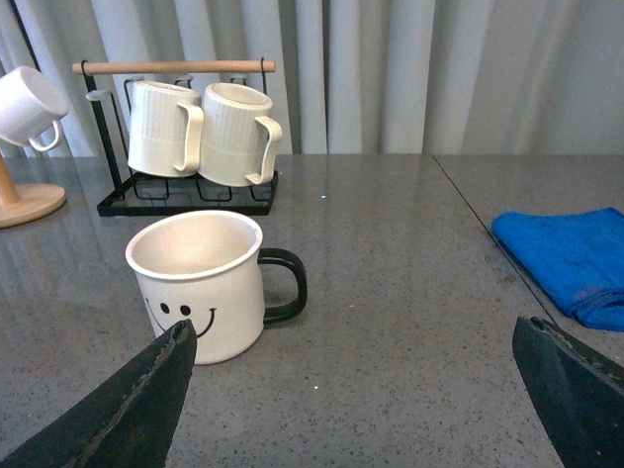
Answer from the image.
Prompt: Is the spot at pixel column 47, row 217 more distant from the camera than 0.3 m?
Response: Yes

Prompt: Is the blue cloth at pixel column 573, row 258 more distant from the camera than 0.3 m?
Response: Yes

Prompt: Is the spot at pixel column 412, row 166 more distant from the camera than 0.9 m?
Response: No

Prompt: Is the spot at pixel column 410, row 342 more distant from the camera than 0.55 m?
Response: No

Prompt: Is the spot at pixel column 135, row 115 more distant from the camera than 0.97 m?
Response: No

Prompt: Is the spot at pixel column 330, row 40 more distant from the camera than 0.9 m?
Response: No

